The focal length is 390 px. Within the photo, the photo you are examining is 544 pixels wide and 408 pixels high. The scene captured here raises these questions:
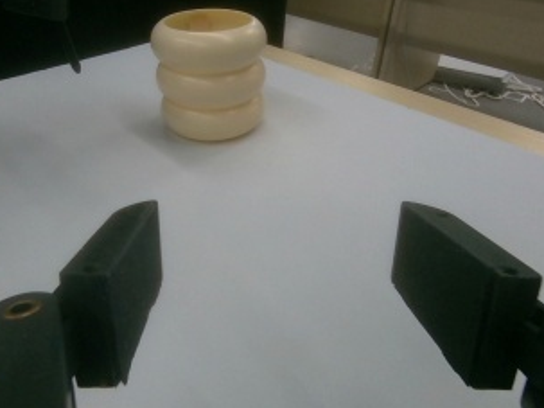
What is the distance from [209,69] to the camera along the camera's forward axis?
318 millimetres

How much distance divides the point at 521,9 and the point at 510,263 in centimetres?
171.6

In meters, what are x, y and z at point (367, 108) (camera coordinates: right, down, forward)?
(0.104, -0.105, 0.437)

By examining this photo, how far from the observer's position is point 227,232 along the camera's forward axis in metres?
0.275

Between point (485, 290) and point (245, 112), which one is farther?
point (245, 112)

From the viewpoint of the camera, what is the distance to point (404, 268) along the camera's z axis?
97 millimetres

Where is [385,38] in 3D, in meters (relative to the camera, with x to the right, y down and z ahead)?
(0.474, -0.699, 1.675)

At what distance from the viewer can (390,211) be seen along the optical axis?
30.3 cm

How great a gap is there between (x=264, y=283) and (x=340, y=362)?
0.063 meters

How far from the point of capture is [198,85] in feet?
1.077

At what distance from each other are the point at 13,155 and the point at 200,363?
0.898 ft

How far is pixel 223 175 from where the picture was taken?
0.329 m

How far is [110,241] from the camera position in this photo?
75 millimetres

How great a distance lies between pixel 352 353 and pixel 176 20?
317 mm

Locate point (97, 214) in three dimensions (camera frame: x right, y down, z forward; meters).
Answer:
(-0.130, 0.008, 0.283)

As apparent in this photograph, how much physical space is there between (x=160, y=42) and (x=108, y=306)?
30.6cm

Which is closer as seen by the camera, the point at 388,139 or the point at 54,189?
the point at 54,189

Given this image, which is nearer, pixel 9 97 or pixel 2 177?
pixel 2 177

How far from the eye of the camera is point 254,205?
0.984 feet

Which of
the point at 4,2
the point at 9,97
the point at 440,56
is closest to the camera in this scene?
the point at 4,2

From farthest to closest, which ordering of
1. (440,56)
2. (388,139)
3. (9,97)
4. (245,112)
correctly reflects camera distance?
(440,56) > (9,97) > (388,139) > (245,112)

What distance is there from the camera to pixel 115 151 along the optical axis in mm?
349

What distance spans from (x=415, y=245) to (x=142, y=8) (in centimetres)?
110.0
